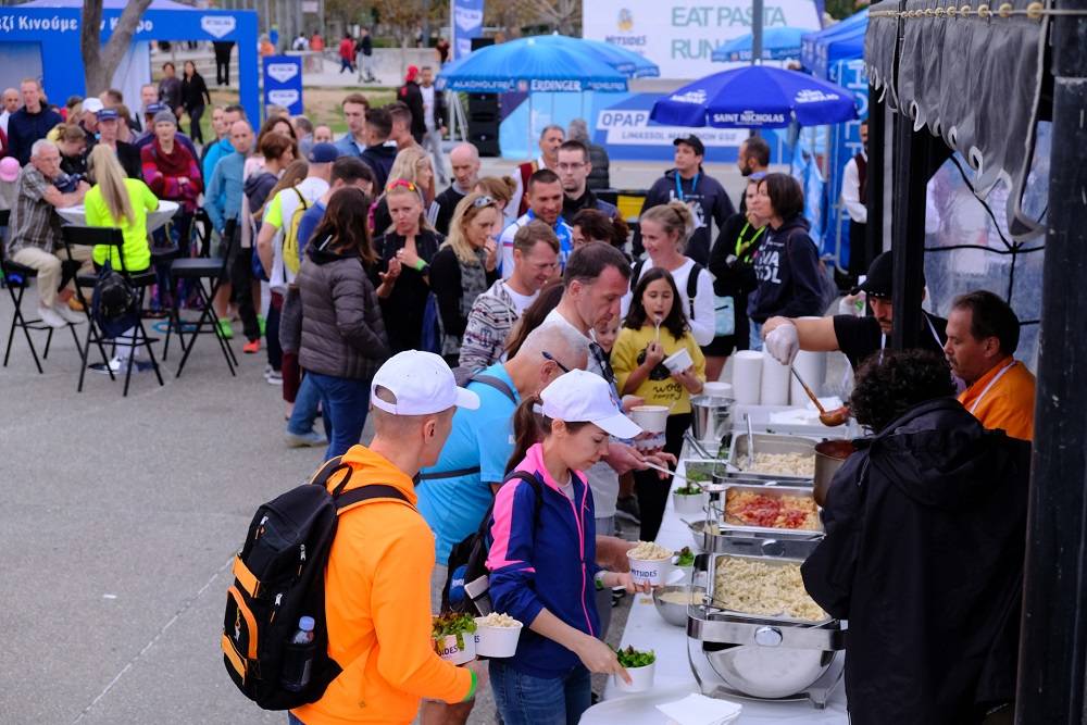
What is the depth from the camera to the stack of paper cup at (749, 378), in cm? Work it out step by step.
Edge pixels: (749, 350), (744, 406)
Real size across the line of sight ≈ 28.0 cm
Size in pixels = √((749 − 744)² + (406 − 350)²) = 56 px
Focal length ≈ 1260 px
Depth = focal length × real size / size in pixels = 1260 × 28.0 / 56 = 630.0 cm
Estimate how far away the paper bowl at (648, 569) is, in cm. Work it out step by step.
Edge pixels: (629, 570), (671, 570)
Real size across the line of sight ≈ 12.2 cm
Size in pixels = 671 − 629 = 42 px
Depth = focal length × real size / size in pixels = 1260 × 12.2 / 42 = 366.0 cm
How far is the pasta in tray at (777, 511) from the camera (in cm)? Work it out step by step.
Edge pixels: (723, 506), (818, 512)
Real size across the line of sight ≈ 33.5 cm
Size in pixels = √((818 − 723)² + (512 − 506)²) = 95 px
Depth = focal length × real size / size in pixels = 1260 × 33.5 / 95 = 444.3 cm
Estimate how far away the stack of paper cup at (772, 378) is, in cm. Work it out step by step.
Edge pixels: (768, 353), (764, 405)
Real size across the line of sight ≈ 25.7 cm
Size in pixels = √((768 − 764)² + (405 − 353)²) = 52 px
Depth = focal length × real size / size in pixels = 1260 × 25.7 / 52 = 622.7 cm
